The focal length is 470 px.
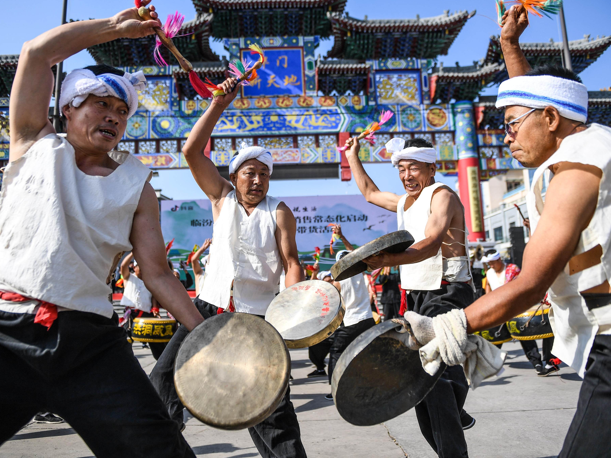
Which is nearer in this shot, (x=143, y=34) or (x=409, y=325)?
(x=409, y=325)

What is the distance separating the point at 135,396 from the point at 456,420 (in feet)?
5.43

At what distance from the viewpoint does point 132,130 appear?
1874 centimetres

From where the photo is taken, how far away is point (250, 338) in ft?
5.57

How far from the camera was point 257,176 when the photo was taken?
114 inches

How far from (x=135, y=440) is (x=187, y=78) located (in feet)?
61.4

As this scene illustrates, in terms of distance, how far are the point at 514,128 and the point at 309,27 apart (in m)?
20.5

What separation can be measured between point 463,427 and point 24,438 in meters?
3.30

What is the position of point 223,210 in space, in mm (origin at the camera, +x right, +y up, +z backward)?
(-498, 114, -2875)

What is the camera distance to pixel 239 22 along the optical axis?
65.4ft

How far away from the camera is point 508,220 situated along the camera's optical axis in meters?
37.8

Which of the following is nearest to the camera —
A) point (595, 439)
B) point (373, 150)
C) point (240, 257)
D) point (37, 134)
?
point (595, 439)

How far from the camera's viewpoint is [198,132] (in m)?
2.63

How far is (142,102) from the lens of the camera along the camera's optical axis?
19102mm

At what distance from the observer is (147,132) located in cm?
1877

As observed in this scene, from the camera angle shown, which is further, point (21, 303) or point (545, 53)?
point (545, 53)

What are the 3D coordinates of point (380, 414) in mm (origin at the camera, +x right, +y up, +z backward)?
(269, -670, -1719)

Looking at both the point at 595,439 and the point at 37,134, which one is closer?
the point at 595,439

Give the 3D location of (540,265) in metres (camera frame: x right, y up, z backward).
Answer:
(0.68, -0.10, -1.39)

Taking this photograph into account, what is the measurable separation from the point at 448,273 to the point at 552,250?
1489 mm

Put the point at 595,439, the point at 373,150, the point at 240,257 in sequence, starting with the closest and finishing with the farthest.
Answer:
the point at 595,439 → the point at 240,257 → the point at 373,150

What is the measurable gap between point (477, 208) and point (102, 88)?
60.3ft

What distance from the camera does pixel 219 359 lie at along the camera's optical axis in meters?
1.67
